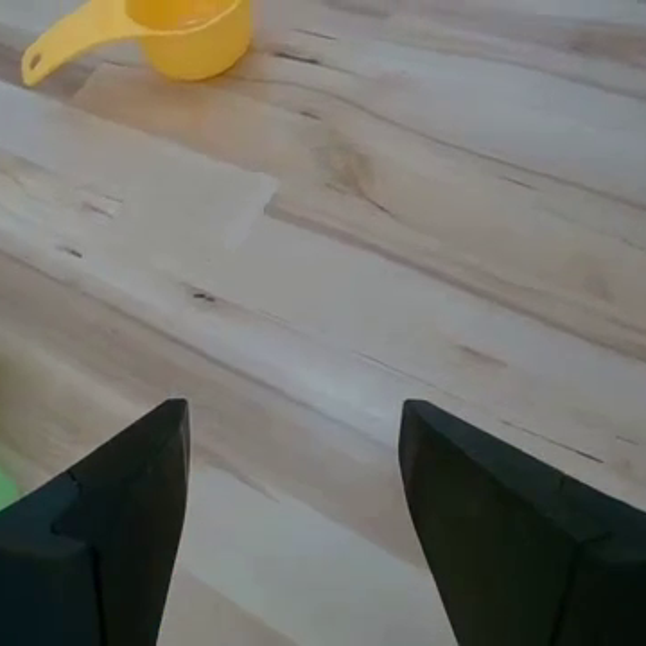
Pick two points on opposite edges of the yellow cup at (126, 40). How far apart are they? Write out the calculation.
True size ≈ 12.2 cm
Opposite edges: (34, 43), (251, 36)
Apparent size = √((251 − 34)² + (43 − 36)²) = 217 px
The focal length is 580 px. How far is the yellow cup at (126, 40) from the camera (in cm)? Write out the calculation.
Depth = focal length × true size ÷ apparent size = 580 × 12.2 ÷ 217 = 32.6 cm
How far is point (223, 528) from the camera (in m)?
0.228
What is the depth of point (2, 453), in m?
0.259
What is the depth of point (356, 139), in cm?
30.0
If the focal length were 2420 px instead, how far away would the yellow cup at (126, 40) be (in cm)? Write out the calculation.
Depth = focal length × true size ÷ apparent size = 2420 × 12.2 ÷ 217 = 136.1 cm
